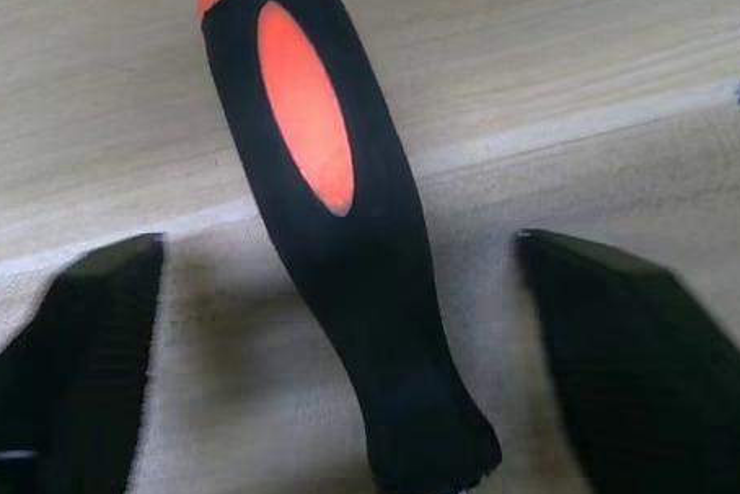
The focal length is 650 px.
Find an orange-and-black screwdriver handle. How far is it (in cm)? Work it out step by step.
Location: (305, 110)
Edges: (275, 246), (417, 192)
Apparent span = √((417 − 275)² + (246 − 192)²) = 152 px
Physical span ≈ 2.3 cm
Distance from the camera = focal length × physical span / apparent span = 650 × 2.3 / 152 = 9.8 cm
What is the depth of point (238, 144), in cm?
10.2
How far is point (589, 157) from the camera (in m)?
0.108
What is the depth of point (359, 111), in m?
0.095
